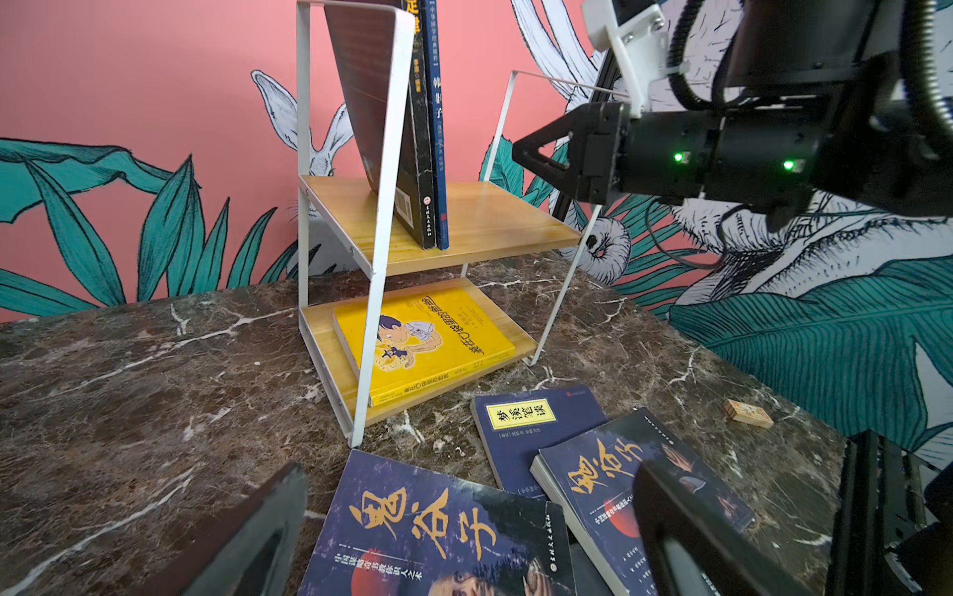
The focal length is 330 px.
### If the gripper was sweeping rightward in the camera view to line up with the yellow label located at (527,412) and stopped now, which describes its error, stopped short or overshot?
Stopped short.

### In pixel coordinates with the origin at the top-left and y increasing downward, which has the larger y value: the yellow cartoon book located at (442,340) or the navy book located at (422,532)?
The navy book.

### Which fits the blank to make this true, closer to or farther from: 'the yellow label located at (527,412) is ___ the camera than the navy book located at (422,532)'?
Farther from.

